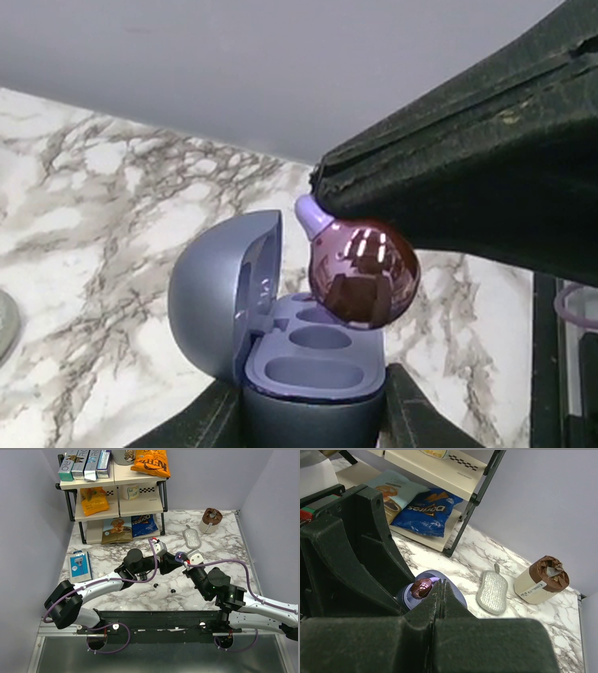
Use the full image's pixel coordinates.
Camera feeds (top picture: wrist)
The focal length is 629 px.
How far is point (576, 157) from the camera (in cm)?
10.0
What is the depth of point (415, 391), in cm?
12.3
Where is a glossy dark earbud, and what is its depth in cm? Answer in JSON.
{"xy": [365, 269], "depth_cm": 10.0}
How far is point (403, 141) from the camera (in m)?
0.10
